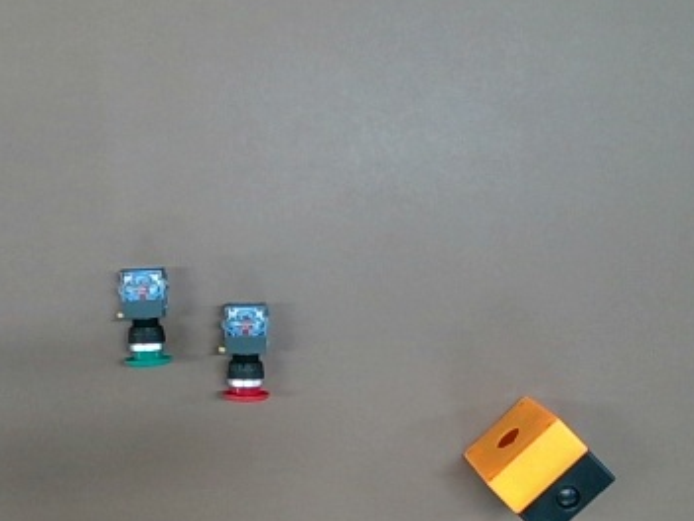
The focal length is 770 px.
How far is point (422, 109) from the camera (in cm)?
60.1
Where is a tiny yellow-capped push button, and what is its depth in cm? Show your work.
Position in the image: (531, 458)
Edge pixels: (498, 423), (578, 510)
Apparent size = √((578 − 498)² + (510 − 423)²) = 118 px
Physical size ≈ 8.8 cm
Distance from the camera = focal length × physical size ÷ apparent size = 770 × 8.8 ÷ 118 = 57.4 cm
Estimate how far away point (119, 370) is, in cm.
63.6
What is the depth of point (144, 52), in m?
0.60
